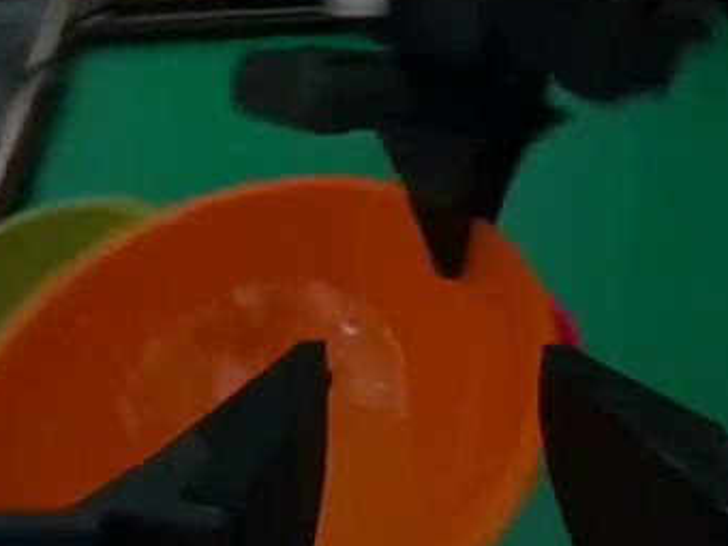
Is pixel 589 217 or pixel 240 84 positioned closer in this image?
pixel 240 84

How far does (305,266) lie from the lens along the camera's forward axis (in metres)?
0.36

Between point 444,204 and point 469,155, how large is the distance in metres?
0.03

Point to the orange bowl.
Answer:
[258,358]

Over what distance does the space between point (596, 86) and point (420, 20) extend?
6.9 centimetres

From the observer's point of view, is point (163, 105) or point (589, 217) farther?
point (163, 105)

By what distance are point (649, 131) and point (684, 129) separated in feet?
0.11

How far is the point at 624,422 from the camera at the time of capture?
0.258 feet

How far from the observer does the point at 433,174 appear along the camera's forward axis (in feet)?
0.93

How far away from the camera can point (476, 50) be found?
0.812 feet

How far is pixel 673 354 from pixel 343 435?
297 millimetres

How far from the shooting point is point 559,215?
58.8cm

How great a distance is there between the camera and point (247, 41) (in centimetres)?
74.9

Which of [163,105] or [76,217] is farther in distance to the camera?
[163,105]

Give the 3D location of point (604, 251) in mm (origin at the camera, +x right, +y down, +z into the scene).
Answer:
(199, -18, 564)

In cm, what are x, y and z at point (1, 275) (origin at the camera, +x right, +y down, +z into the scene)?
(-25.8, 0.1, 50.1)

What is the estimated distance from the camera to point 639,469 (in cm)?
7.5

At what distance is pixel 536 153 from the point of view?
633 mm
